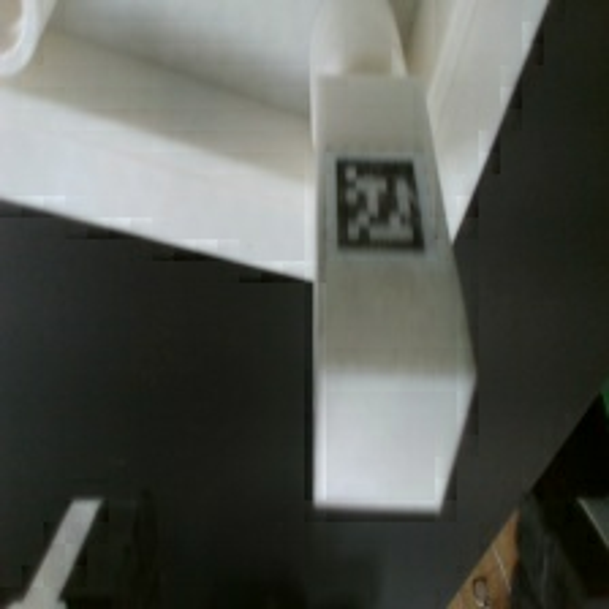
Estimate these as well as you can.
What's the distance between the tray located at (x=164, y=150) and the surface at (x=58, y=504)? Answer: 8.4 inches
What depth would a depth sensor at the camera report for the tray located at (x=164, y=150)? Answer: 5.7 inches
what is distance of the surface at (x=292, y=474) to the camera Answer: 11.1 inches
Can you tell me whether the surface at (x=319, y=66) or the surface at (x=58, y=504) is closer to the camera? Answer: The surface at (x=319, y=66)
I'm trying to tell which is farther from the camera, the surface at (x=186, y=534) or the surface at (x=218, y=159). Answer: The surface at (x=186, y=534)
